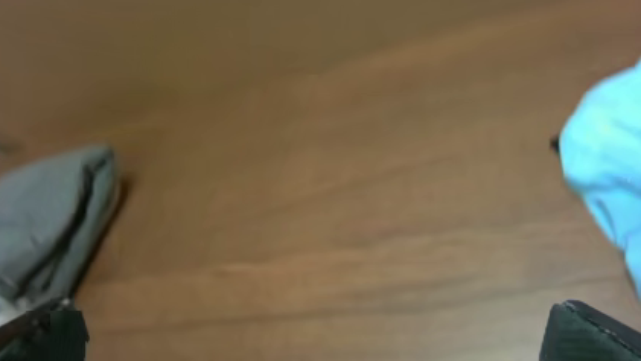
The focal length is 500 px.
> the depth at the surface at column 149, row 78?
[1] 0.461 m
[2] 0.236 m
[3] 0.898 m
3
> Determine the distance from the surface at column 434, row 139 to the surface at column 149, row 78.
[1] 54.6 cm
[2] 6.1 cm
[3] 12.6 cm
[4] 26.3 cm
1
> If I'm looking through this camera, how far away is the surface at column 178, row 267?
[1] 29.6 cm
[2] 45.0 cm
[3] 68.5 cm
3
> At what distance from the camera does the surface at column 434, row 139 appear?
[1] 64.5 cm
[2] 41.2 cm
1
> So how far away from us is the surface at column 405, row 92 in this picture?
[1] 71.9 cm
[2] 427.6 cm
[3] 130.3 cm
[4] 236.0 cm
1
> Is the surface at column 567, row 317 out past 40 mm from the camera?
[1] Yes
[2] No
1
